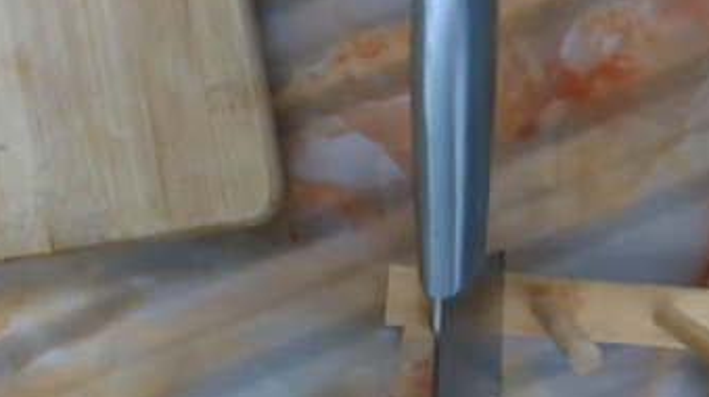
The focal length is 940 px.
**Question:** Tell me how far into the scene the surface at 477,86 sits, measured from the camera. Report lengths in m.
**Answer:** Close to 0.256 m.

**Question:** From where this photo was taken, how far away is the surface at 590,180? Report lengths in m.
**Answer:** It's roughly 0.342 m from the lens.

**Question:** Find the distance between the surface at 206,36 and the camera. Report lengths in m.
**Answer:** I'd say 0.335 m.

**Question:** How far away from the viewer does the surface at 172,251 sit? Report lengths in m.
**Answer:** Its depth is about 0.354 m.

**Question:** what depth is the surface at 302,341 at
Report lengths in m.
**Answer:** 0.351 m from the camera.

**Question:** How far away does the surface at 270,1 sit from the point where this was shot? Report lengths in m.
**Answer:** It's about 0.350 m away.

